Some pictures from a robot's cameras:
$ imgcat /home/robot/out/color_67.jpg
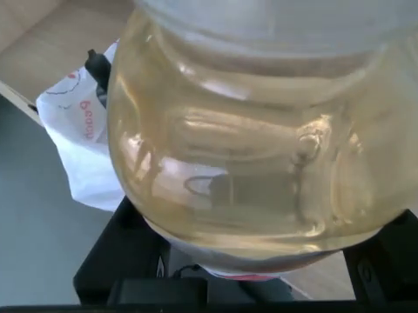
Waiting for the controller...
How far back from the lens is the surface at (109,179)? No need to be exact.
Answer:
42 centimeters
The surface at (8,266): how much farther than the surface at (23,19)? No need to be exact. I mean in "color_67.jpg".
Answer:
51 centimeters
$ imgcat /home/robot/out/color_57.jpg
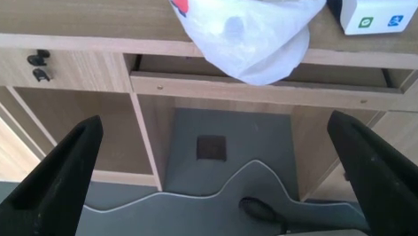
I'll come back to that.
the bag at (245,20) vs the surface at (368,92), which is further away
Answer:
the surface at (368,92)
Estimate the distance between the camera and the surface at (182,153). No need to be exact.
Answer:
116 centimeters
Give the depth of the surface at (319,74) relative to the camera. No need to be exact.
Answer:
58 centimeters
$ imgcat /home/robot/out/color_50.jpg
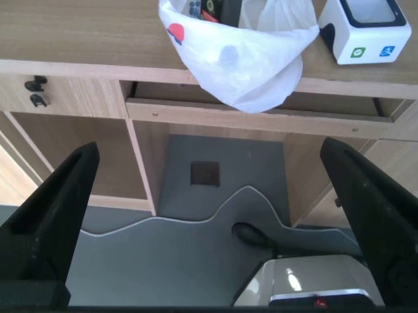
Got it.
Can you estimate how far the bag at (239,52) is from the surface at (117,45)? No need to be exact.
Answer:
23 centimeters
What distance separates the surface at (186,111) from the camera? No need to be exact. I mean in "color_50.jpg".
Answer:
57 centimeters
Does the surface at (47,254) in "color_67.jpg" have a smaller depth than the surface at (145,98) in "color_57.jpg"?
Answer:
no
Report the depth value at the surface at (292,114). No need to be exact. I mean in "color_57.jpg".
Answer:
126 centimeters
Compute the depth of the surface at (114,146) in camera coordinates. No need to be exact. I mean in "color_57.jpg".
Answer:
102 centimeters
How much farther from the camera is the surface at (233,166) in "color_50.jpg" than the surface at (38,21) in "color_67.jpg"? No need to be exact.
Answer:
45 centimeters
